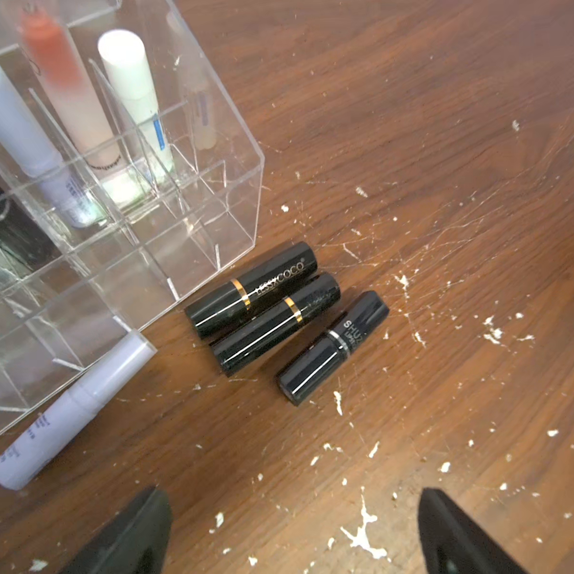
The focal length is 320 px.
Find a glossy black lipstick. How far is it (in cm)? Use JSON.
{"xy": [256, 290], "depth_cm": 18.6}
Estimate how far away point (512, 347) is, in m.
0.222
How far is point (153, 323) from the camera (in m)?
0.188
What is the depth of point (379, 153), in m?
0.254
